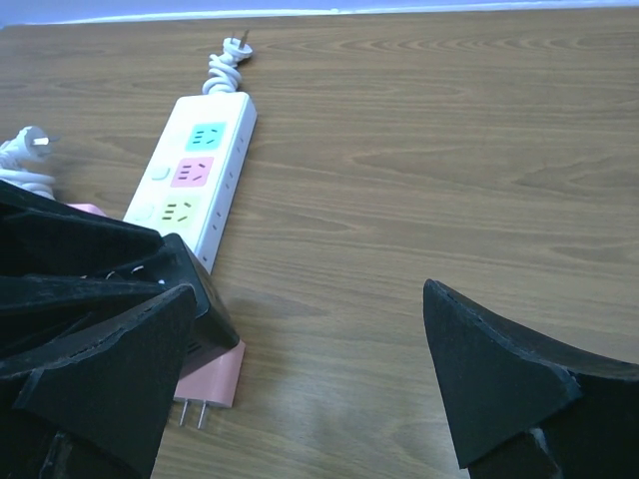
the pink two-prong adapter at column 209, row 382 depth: 24 centimetres
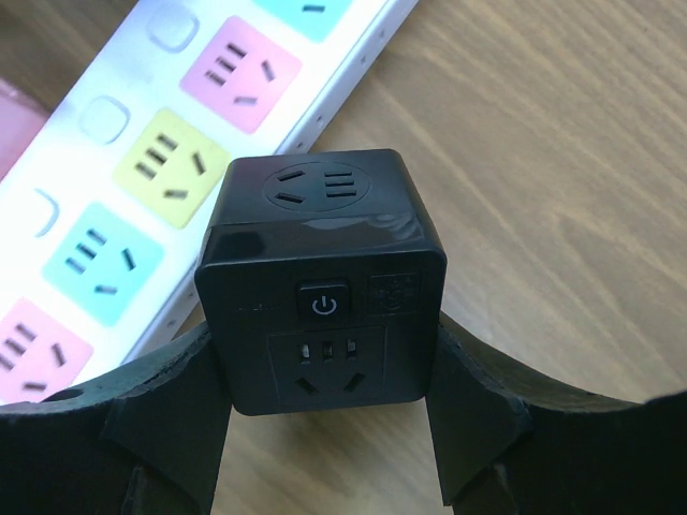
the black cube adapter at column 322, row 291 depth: 10 centimetres
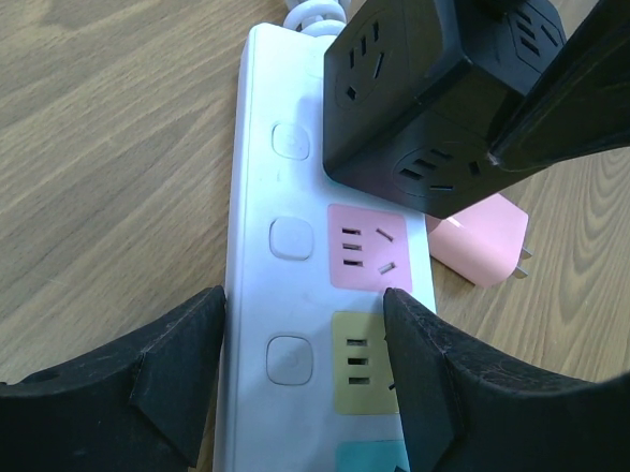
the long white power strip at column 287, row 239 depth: 15 centimetres
